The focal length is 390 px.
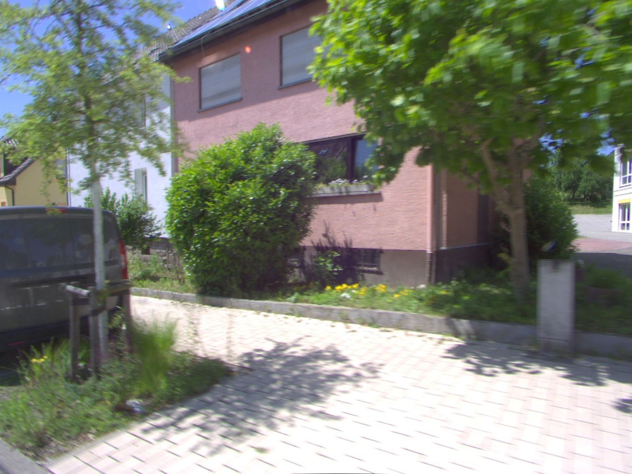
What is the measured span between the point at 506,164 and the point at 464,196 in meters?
3.23

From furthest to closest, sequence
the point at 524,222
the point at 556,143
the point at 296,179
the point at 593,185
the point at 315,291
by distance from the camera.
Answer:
the point at 593,185 > the point at 296,179 > the point at 315,291 > the point at 556,143 > the point at 524,222

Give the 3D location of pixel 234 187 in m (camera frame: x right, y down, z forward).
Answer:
(-1.56, -0.91, 7.56)

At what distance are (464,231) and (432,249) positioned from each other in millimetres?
1305

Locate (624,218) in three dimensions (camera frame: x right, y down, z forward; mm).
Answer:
(25533, -1492, 30783)

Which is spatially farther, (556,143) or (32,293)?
(556,143)

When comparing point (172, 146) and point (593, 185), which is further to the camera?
point (593, 185)

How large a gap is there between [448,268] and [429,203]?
4.31 feet

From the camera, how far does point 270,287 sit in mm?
8151

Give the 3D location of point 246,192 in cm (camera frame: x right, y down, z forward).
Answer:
(-127, -79, 725)

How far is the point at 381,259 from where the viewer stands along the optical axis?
8441mm

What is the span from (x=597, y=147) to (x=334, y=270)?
4567 millimetres

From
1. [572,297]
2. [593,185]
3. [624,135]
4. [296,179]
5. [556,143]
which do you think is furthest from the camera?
[593,185]

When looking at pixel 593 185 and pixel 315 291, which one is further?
pixel 593 185

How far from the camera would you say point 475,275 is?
27.6 ft

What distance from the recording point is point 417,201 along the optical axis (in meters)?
7.89

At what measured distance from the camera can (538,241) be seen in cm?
887

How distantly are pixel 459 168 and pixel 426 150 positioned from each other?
565 millimetres

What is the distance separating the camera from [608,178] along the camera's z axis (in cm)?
529

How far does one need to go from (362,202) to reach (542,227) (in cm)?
482

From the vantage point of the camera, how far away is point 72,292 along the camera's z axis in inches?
156

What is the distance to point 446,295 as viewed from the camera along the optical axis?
613 centimetres

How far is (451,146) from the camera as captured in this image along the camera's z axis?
489 centimetres
